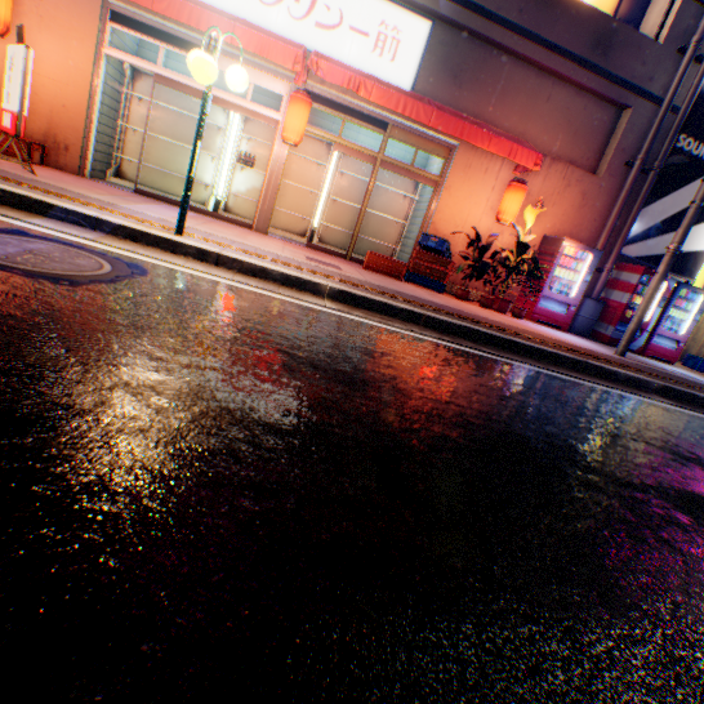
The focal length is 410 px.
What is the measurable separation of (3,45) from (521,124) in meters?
10.6

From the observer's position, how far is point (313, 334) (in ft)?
12.1

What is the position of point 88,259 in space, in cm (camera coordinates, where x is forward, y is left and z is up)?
(364, 233, 82)

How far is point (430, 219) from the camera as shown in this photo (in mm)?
9848

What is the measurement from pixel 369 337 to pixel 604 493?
2435 millimetres

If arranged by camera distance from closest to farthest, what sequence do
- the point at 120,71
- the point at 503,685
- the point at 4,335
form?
the point at 503,685 → the point at 4,335 → the point at 120,71

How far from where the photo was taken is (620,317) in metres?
10.4

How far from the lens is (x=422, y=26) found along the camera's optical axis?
337 inches

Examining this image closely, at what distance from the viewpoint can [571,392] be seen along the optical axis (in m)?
4.86

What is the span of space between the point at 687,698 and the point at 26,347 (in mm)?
2822

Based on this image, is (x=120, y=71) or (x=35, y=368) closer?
(x=35, y=368)

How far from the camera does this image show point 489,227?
32.8 feet

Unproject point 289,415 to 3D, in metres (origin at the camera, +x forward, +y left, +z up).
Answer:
(2.12, 0.32, -0.32)

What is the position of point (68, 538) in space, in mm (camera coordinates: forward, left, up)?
(1106, 747, -490)

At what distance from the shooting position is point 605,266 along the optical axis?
10.5 metres

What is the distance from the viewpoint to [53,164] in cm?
823

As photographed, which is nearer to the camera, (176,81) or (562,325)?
(176,81)

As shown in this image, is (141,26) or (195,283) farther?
(141,26)

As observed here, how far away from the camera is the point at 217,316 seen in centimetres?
329

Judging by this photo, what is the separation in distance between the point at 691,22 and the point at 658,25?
64 centimetres

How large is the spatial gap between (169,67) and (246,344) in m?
10.1

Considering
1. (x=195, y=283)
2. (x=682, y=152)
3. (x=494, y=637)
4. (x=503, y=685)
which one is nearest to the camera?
(x=503, y=685)

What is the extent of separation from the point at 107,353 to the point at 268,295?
255cm
